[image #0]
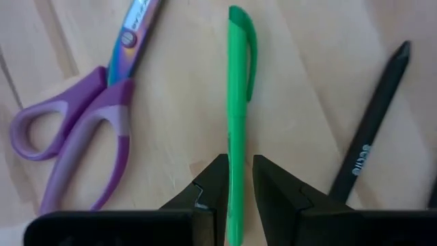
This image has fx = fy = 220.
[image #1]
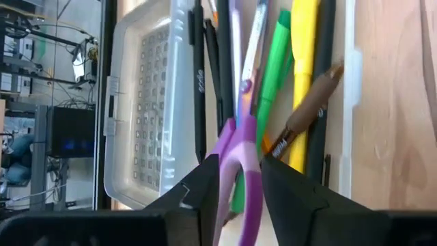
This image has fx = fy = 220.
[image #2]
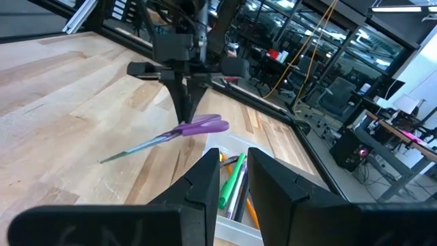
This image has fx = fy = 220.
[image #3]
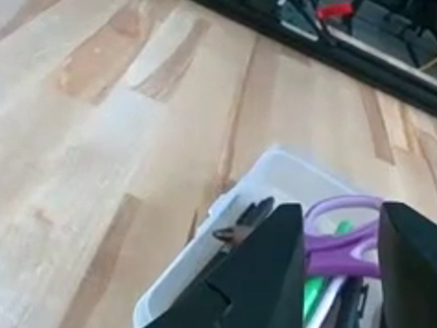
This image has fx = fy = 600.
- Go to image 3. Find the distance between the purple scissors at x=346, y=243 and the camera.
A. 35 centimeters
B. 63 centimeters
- A. 35 centimeters
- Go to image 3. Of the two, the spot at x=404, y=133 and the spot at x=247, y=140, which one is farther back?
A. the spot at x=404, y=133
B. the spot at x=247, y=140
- A. the spot at x=404, y=133
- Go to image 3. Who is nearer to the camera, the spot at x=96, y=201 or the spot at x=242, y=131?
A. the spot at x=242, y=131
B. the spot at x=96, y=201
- B. the spot at x=96, y=201
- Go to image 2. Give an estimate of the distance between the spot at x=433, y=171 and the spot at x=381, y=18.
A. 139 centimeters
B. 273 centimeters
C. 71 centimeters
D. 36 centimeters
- B. 273 centimeters
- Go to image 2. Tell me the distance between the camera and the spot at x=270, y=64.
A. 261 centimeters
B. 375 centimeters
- B. 375 centimeters
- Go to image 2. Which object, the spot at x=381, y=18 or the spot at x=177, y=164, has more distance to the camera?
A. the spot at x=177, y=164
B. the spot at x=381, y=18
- B. the spot at x=381, y=18
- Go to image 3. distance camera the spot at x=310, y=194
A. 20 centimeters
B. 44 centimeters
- B. 44 centimeters
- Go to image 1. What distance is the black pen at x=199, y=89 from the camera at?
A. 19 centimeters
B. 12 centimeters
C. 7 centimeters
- A. 19 centimeters
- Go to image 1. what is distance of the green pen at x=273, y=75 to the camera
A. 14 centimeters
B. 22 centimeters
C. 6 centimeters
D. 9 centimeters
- A. 14 centimeters
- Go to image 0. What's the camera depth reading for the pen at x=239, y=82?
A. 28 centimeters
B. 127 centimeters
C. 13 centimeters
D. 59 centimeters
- C. 13 centimeters
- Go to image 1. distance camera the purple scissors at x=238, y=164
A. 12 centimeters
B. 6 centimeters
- A. 12 centimeters
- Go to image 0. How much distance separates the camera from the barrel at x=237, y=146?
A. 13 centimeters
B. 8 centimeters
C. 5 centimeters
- A. 13 centimeters
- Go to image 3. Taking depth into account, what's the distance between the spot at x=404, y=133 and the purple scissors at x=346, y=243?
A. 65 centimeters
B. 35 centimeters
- B. 35 centimeters
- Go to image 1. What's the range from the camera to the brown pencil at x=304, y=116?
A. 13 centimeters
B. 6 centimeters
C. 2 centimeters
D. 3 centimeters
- A. 13 centimeters
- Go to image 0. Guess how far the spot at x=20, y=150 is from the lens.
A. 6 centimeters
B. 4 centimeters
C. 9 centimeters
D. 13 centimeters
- D. 13 centimeters
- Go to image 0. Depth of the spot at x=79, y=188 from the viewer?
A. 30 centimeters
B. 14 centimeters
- B. 14 centimeters
